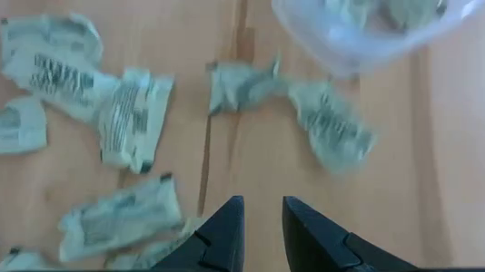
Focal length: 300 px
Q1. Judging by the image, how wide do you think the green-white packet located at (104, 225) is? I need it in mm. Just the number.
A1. 26

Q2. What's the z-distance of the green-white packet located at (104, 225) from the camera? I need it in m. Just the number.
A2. 0.142

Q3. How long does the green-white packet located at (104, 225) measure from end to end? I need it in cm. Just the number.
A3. 5.5

